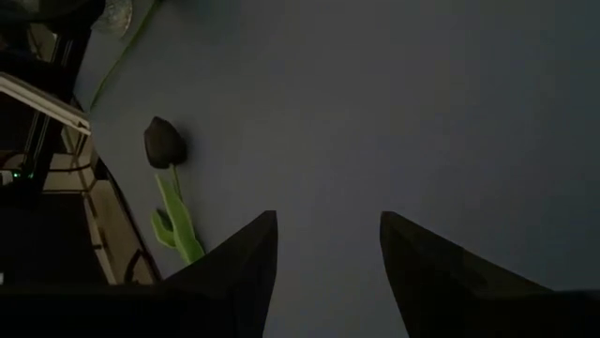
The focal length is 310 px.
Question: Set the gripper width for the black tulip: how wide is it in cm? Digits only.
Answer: 3.2

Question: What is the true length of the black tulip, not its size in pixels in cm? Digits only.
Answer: 4.6

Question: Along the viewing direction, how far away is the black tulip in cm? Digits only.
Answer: 26.9

